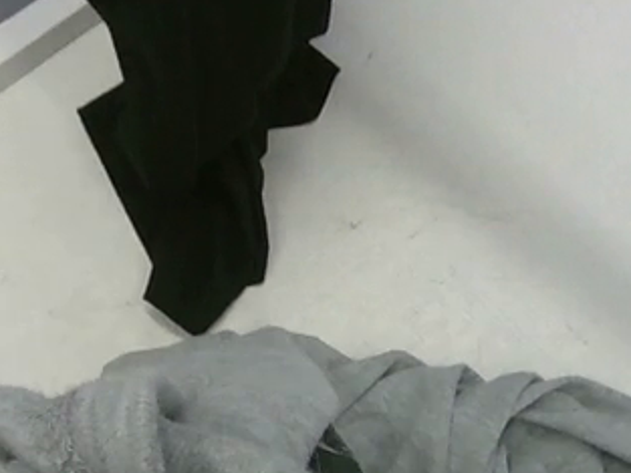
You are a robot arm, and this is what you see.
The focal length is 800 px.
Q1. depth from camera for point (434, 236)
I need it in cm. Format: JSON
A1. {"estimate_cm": 47.7}

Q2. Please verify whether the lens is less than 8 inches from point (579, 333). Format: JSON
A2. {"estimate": false}

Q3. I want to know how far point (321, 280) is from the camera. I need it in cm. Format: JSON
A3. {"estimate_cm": 46.1}

